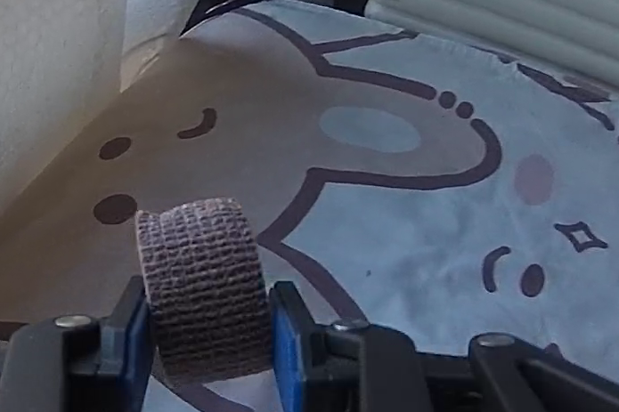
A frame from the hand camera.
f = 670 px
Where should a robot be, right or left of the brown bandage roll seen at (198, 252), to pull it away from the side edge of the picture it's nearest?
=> right
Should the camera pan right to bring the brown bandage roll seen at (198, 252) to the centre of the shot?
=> no
